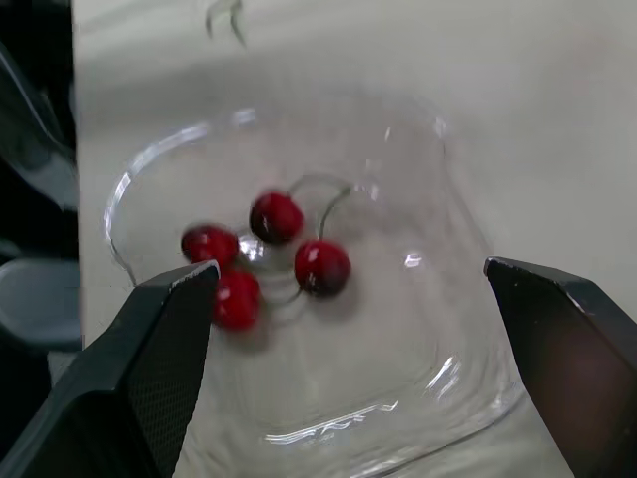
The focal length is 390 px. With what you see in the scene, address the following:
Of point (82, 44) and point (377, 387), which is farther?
point (82, 44)

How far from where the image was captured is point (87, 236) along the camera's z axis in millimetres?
250

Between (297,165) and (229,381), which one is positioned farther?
(297,165)

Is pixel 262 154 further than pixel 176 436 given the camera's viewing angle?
Yes

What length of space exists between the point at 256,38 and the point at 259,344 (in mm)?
238

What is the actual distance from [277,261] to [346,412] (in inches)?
3.54

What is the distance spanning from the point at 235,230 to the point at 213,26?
0.191 meters

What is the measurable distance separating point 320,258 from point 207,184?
0.339ft

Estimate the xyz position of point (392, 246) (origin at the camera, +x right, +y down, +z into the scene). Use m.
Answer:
(0.043, 0.002, 0.226)

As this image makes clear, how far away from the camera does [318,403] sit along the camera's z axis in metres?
0.195

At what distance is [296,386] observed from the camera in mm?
200

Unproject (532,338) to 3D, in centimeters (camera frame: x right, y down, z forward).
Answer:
(4.5, 2.0, 8.1)

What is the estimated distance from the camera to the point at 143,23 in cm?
32.9

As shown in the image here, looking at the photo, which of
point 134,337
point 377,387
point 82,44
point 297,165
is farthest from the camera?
point 82,44

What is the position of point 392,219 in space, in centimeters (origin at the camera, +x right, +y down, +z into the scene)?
(4.4, -1.3, 23.0)

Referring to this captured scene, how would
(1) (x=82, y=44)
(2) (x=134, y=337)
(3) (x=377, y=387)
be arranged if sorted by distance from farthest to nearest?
1. (1) (x=82, y=44)
2. (3) (x=377, y=387)
3. (2) (x=134, y=337)

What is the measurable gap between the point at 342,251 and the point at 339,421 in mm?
84

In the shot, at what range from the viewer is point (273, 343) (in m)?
0.211

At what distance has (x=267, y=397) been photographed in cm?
20.0

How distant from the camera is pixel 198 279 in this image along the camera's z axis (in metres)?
0.085

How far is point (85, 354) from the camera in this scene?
2.34 inches

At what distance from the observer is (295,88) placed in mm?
282

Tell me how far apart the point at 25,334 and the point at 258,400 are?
0.174 meters
